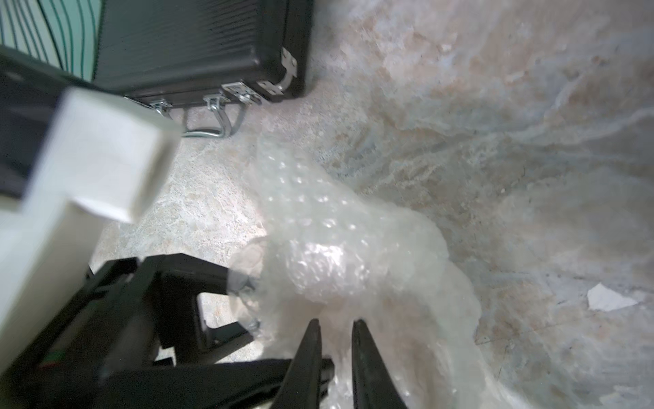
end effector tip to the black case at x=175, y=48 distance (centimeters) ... 28
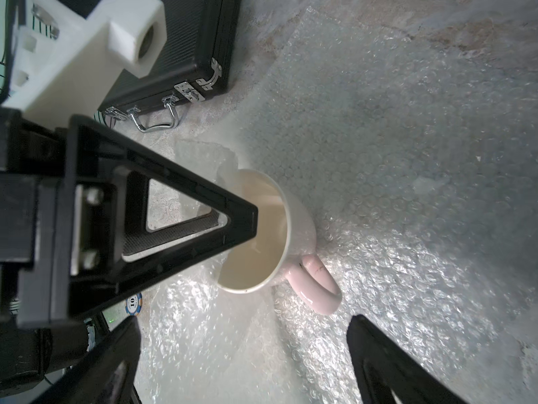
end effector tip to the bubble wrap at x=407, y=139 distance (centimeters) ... 21
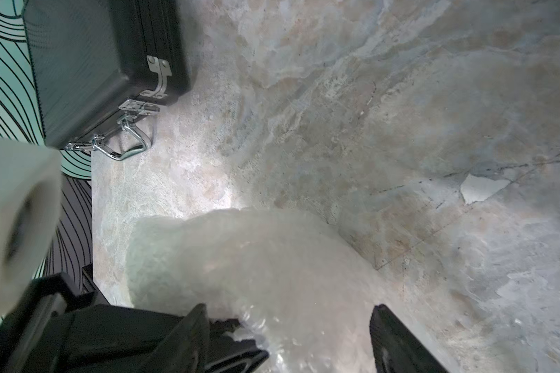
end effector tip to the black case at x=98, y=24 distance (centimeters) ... 30
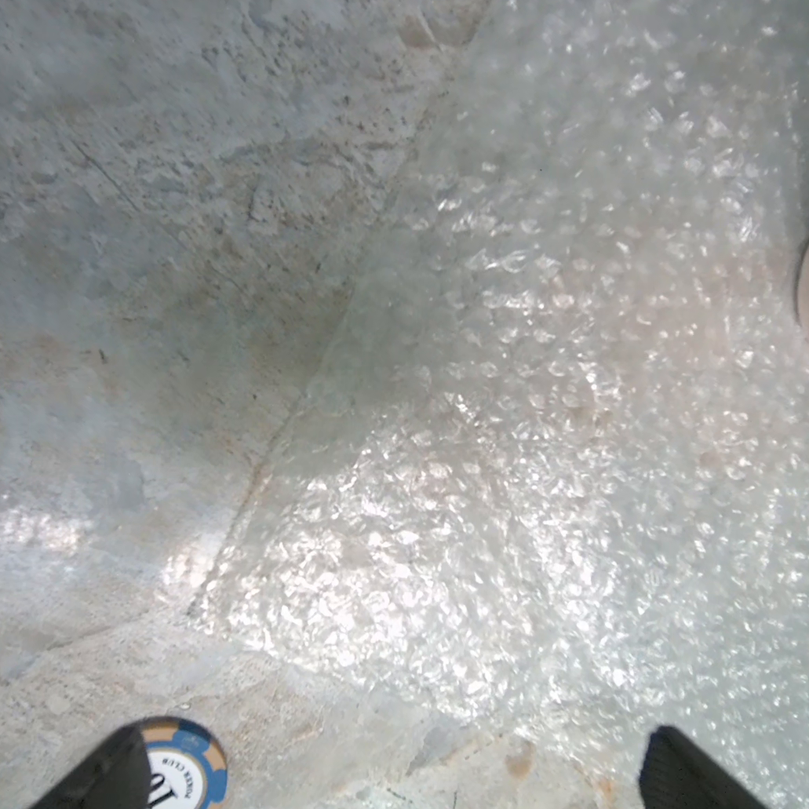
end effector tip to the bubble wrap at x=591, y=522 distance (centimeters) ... 11
